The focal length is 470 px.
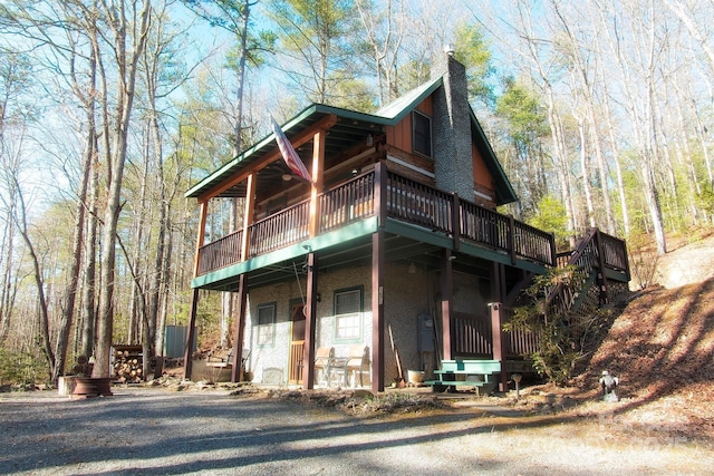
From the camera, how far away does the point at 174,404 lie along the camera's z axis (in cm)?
795

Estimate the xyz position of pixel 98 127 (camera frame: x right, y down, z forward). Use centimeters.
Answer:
(-922, -394, 1669)

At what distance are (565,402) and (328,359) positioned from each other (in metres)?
5.01

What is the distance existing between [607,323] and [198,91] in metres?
24.0

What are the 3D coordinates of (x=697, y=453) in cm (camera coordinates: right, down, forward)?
(326, 206, 447)

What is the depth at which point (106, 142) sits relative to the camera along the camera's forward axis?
1177cm

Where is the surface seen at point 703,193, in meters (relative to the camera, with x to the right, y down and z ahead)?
(11.90, -1.53, 16.06)

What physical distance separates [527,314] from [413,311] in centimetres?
362

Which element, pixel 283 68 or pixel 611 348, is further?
pixel 283 68

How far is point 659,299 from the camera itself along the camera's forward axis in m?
10.2

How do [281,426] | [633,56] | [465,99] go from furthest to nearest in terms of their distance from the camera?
[633,56], [465,99], [281,426]

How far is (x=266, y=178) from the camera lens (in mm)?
14859

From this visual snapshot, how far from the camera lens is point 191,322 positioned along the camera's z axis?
13.7 meters

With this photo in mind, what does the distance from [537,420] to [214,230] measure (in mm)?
31971

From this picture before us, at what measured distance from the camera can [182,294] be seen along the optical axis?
88.8 ft

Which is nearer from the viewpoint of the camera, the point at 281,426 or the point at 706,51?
the point at 281,426

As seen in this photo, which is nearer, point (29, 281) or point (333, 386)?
point (333, 386)

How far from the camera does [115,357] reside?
14805 millimetres

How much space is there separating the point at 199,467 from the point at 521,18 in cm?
2271

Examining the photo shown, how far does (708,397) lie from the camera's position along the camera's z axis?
6242mm

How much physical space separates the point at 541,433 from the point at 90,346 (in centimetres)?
1429

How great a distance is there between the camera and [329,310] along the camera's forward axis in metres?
12.1

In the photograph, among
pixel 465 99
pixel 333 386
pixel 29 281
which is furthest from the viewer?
pixel 29 281
